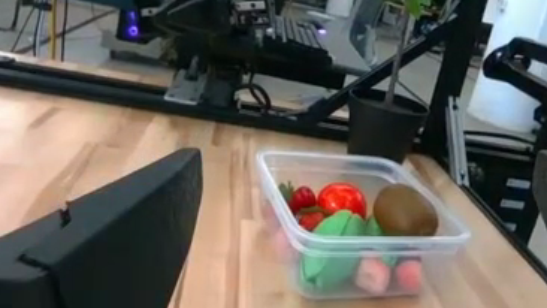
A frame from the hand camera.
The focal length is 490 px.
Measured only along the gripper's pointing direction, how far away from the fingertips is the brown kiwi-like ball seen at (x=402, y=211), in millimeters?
Measured along the approach axis, the fingertips are short of the brown kiwi-like ball seen at (x=402, y=211) by 295 millimeters.
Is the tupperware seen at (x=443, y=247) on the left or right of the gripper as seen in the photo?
The tupperware seen at (x=443, y=247) is positioned to the gripper's right.
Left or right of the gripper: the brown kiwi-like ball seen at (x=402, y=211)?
Horizontally, the brown kiwi-like ball seen at (x=402, y=211) is offset from the gripper to the right.
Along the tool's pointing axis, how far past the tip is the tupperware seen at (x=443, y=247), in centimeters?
Along where the gripper points, the separation between its tips and the tupperware seen at (x=443, y=247) is 25.2 centimeters.
